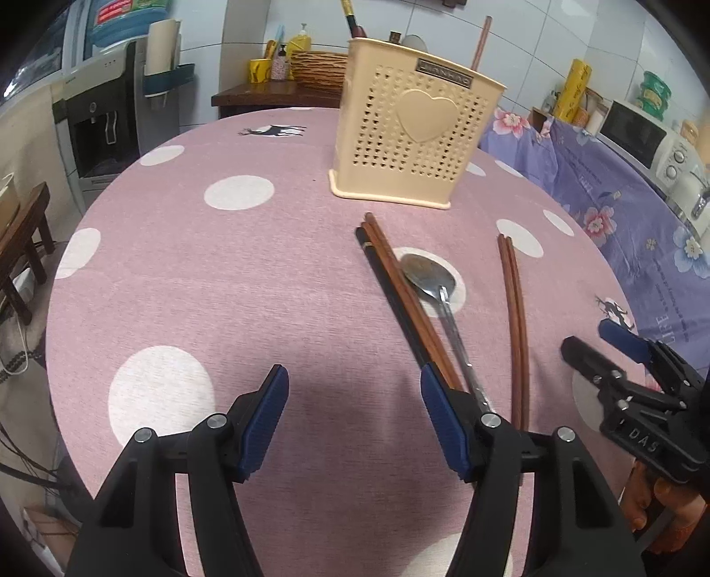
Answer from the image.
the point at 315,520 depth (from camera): 9.2 centimeters
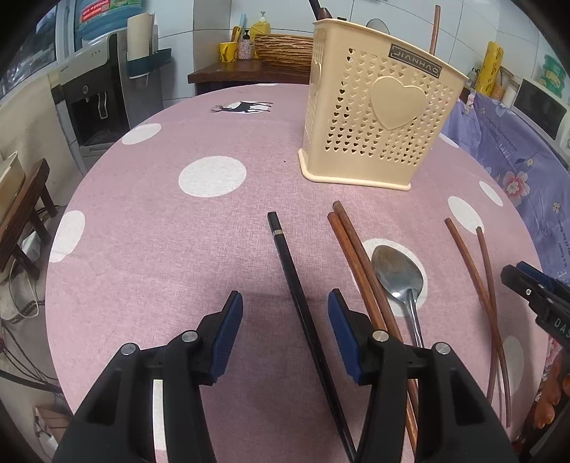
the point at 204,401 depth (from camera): 9.3 centimeters
